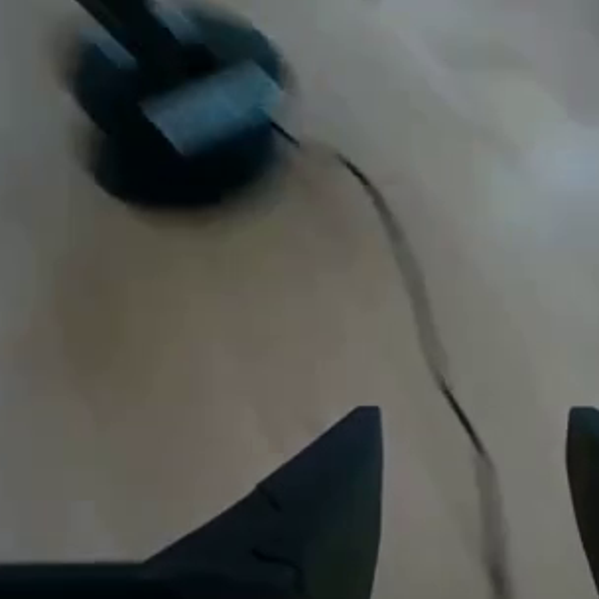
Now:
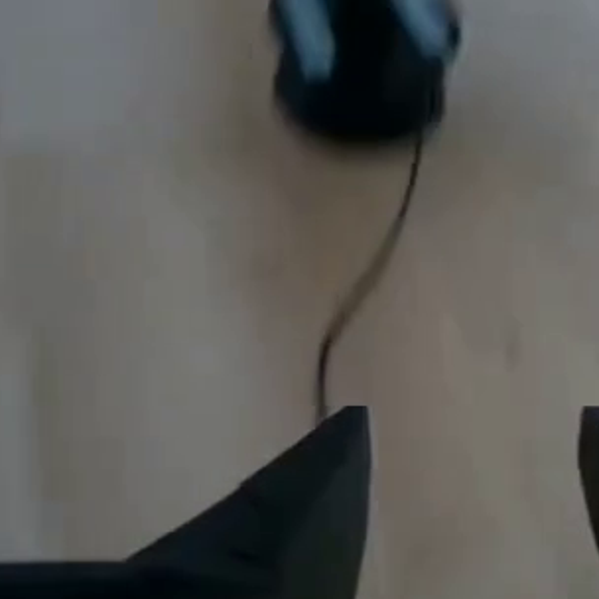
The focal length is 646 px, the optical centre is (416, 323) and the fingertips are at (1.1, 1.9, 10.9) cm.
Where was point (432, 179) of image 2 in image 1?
[266, 244]
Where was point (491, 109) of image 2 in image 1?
[332, 171]
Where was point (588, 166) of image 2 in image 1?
[430, 230]
